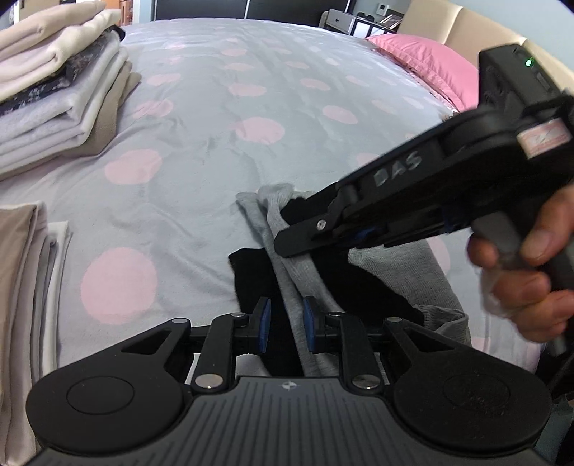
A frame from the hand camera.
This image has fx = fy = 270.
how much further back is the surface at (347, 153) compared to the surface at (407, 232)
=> 218 mm.
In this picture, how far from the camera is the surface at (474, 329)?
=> 241 mm.
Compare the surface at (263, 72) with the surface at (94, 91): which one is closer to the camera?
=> The surface at (94, 91).
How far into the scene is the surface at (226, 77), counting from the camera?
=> 458 mm.
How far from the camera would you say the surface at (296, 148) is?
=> 349 mm.
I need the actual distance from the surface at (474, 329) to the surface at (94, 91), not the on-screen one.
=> 549 mm.
